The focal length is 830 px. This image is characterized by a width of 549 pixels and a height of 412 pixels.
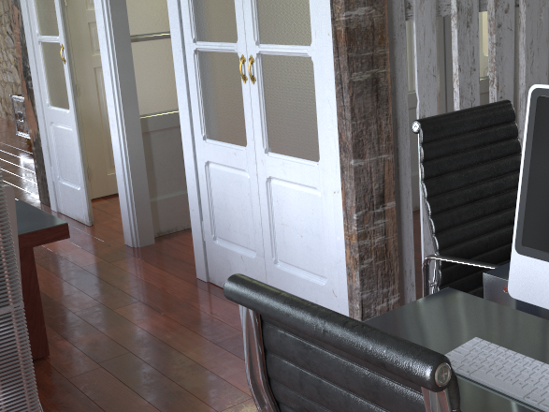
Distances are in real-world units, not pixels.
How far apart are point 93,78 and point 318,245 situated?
9.87 ft

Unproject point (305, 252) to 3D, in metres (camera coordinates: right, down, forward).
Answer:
(0.13, 0.19, 3.43)

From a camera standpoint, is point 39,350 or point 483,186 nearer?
point 483,186

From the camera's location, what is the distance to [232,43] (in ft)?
11.6

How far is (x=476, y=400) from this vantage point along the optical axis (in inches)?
54.8

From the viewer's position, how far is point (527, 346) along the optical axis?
156 centimetres

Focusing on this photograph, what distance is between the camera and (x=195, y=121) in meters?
3.92

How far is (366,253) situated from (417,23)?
0.78 meters

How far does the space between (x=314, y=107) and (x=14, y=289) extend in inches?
57.1

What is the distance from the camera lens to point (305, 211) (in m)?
3.36

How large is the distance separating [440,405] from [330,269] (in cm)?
234

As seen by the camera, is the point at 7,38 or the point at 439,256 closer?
the point at 439,256

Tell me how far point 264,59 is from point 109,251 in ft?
6.12

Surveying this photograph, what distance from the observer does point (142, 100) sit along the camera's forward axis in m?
4.76

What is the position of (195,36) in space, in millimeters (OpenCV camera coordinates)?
(-361, -773, 3772)

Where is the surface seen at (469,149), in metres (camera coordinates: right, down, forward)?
(0.59, -0.17, 2.46)

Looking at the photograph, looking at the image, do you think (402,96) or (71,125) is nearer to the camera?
(402,96)

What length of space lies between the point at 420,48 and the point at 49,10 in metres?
3.09

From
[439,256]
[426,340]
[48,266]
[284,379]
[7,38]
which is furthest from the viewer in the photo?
[7,38]

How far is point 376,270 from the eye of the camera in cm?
274

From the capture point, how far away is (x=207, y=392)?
3051 millimetres

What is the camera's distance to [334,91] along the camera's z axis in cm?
301

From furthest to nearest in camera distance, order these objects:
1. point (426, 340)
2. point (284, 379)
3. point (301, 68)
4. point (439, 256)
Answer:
point (301, 68) → point (439, 256) → point (426, 340) → point (284, 379)
